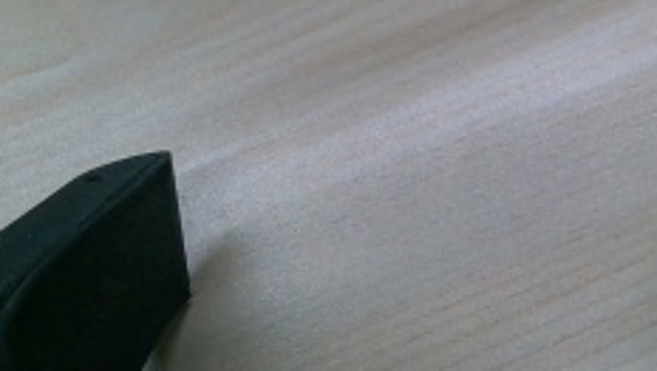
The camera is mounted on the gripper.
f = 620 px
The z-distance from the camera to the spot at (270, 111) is 14.2 cm.
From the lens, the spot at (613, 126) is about 12.9 cm away.
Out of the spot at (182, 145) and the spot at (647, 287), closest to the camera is the spot at (647, 287).
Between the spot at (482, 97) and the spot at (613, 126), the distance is 3.0 cm.
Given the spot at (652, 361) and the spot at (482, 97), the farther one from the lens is the spot at (482, 97).
